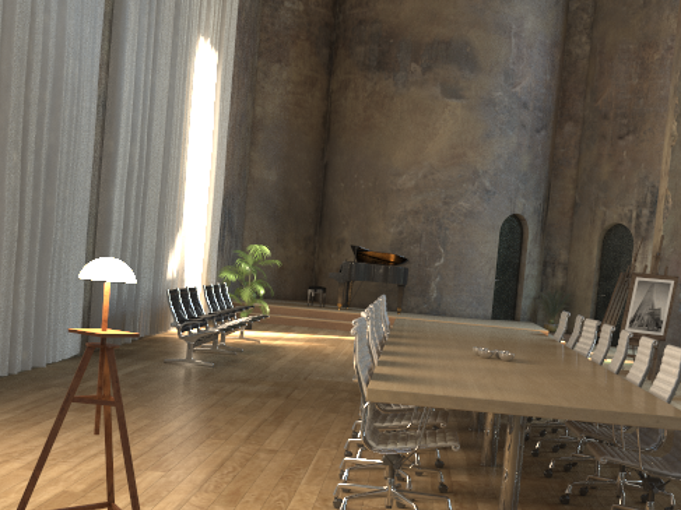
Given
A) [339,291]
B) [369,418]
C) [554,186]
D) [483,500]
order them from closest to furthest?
1. [369,418]
2. [483,500]
3. [339,291]
4. [554,186]

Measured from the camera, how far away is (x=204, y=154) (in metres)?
19.7

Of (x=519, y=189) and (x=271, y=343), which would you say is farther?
(x=519, y=189)

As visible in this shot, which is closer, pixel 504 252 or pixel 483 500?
pixel 483 500

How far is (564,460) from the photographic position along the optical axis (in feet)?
27.2

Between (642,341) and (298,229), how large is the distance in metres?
18.6

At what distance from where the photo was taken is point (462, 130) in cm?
2547

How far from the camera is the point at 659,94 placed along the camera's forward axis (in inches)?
1003

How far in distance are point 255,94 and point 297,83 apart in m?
1.04

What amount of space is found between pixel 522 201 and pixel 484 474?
720 inches

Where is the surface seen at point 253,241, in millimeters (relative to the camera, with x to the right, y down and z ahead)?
(-1807, -274, 26045)

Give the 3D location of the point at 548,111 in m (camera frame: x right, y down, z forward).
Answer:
(4.49, -3.08, 26.62)

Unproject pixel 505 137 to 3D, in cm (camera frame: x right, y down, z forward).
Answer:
(344, -243, 2575)

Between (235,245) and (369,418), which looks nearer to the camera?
(369,418)

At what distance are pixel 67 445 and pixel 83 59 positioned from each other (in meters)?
5.53

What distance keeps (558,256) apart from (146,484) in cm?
2120

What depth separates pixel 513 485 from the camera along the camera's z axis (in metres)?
6.73

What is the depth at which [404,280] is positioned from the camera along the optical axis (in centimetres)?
2431

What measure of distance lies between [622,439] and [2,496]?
3.35m

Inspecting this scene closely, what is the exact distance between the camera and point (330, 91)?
2744 cm

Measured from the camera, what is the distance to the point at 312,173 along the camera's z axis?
27.0 meters

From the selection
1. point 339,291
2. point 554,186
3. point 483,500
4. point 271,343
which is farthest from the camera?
point 554,186

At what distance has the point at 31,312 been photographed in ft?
37.6
